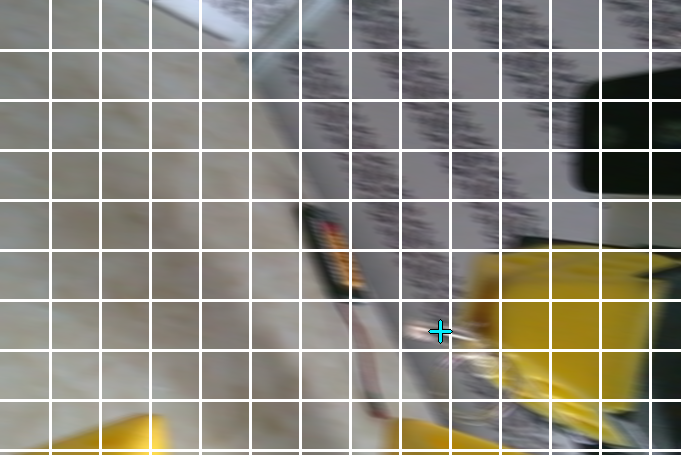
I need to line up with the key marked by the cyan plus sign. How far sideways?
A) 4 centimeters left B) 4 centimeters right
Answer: B)
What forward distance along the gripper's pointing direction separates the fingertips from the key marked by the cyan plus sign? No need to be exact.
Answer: 4 centimeters
